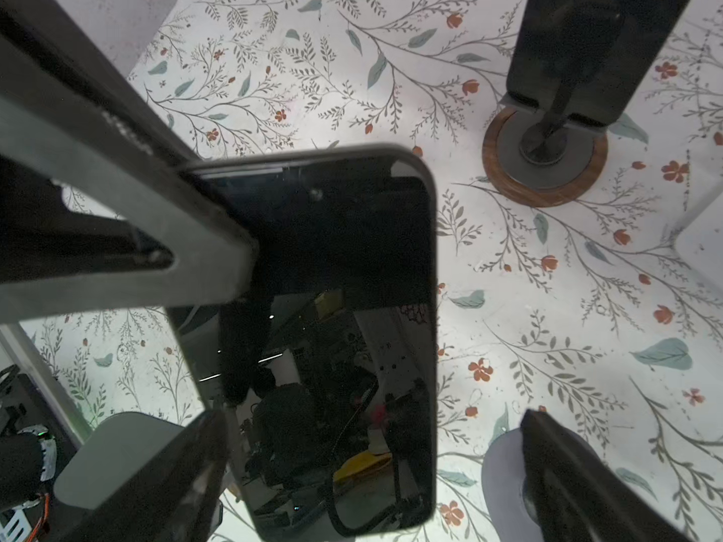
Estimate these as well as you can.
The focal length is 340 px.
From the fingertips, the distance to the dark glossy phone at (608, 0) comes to 21 centimeters.
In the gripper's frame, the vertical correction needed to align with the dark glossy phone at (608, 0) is 11 centimeters up.
